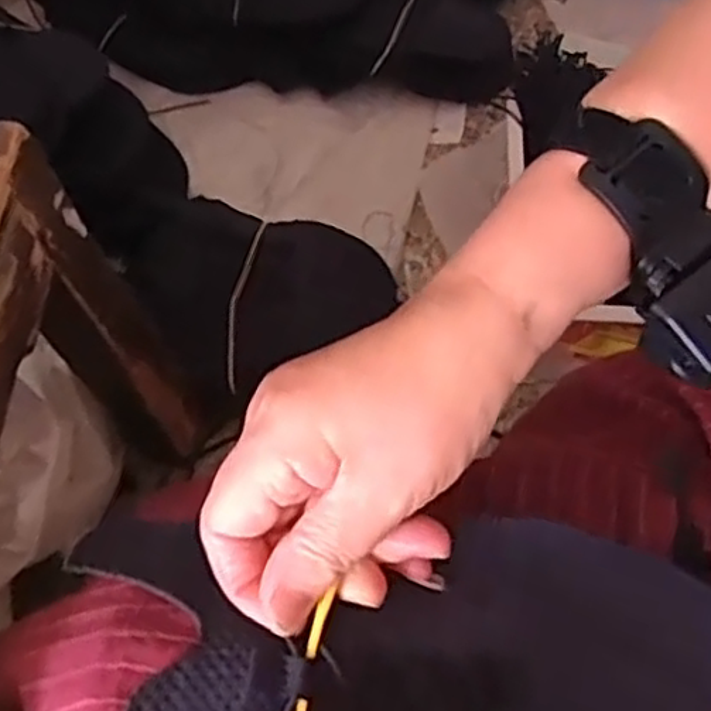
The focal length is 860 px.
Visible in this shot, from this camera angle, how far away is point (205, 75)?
3.221 ft

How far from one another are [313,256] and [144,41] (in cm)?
36.8

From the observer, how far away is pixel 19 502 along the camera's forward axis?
55.8cm

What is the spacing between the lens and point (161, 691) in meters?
0.296

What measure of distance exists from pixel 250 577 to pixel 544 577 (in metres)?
0.103

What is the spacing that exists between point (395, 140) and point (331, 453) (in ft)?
2.360

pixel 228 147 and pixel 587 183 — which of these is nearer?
pixel 587 183

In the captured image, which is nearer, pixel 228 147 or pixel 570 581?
pixel 570 581

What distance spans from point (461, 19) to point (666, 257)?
2.385 ft

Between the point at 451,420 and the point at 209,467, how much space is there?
556 millimetres

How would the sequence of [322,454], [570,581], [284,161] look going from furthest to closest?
[284,161] → [570,581] → [322,454]

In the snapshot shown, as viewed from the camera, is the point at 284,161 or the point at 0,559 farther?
the point at 284,161

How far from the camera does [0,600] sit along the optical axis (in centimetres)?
57.6

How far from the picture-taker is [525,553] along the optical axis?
0.326 m

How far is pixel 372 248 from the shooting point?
0.877 m

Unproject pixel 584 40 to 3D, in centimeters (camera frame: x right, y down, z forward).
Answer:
(28.2, -38.7, 100.4)

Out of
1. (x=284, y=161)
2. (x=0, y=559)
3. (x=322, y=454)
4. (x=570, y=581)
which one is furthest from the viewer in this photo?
(x=284, y=161)

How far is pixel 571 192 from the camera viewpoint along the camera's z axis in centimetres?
29.8

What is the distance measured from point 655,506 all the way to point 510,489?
56mm

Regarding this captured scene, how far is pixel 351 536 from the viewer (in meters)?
0.292

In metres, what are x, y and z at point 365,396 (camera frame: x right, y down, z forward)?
(0.003, 0.012, 0.279)

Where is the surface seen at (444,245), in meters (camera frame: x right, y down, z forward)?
(0.094, -0.119, 0.899)

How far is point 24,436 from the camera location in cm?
58.5
